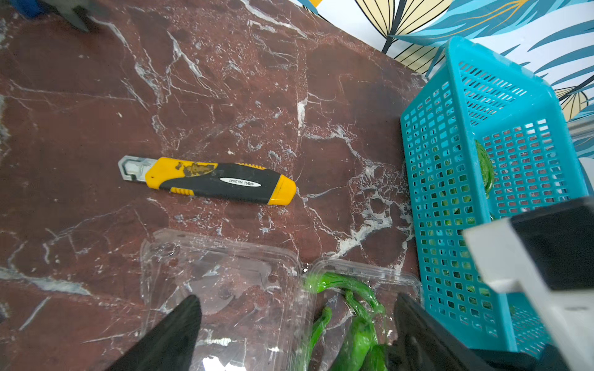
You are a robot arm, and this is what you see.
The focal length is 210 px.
Okay, the point at (x=436, y=161) versus the point at (x=118, y=47): which one's closer to the camera?
point at (x=118, y=47)
Work out how far the point at (x=62, y=83) is from the camera's viewpoint. In inches, please.
7.1
Quick sanity check: the point at (x=525, y=287) more than 2 in out from the camera?
yes
The point at (x=541, y=249) and the point at (x=54, y=162): which is further from the camera?
point at (x=54, y=162)
How far is the point at (x=525, y=105) from where the picture was taken? In inches, please.
13.5
Roughly how far is the point at (x=54, y=162) from the point at (x=436, y=161) in the actual scene? In inches, please.
14.9
